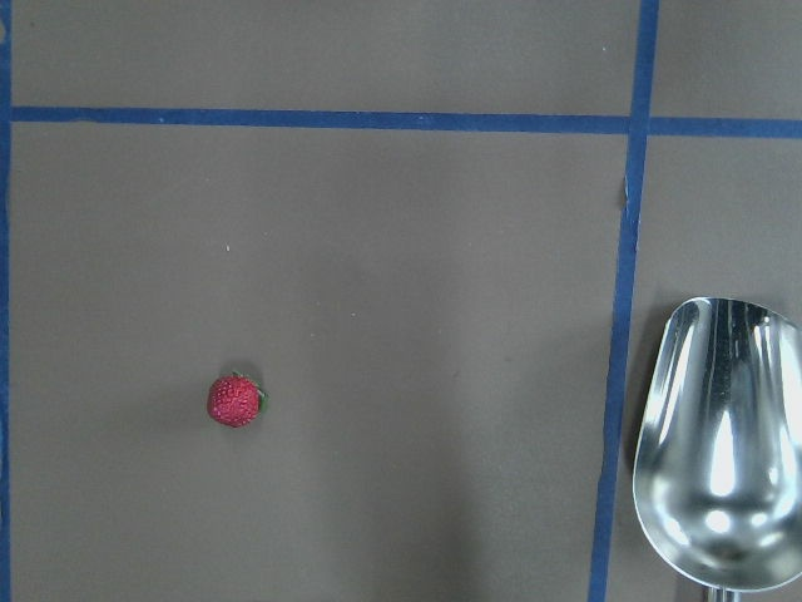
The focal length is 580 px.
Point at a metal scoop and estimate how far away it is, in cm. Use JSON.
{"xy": [717, 479], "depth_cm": 31.5}
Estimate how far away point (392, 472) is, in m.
0.362
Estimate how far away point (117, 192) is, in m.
0.373
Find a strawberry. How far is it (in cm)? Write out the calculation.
Position in the image: (234, 401)
Opposite edges: (211, 388), (257, 411)
Size in the image = sqrt((257 - 211)^2 + (411 - 388)^2) = 51 px
True size ≈ 3.1 cm
Depth = focal length * true size / size in the image = 580 * 3.1 / 51 = 35.3 cm
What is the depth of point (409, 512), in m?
0.362
